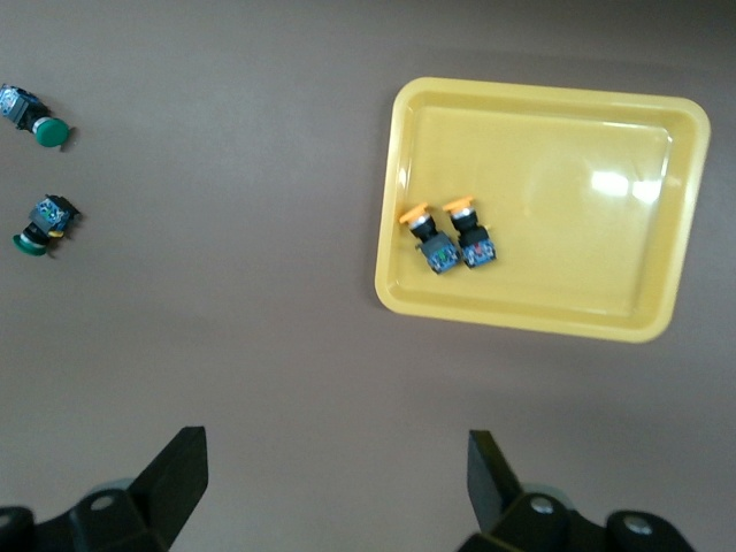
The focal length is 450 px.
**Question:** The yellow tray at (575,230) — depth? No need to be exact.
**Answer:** ~52 cm

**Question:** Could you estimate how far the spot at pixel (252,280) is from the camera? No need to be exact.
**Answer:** ~57 cm

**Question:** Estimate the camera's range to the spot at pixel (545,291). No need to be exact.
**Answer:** ~53 cm

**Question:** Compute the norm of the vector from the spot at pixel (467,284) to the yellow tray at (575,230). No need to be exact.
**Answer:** ~14 cm

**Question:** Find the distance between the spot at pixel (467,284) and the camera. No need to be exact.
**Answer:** ~54 cm

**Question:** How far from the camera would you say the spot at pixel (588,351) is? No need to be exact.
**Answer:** ~53 cm

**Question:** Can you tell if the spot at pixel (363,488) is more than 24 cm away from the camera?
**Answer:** yep

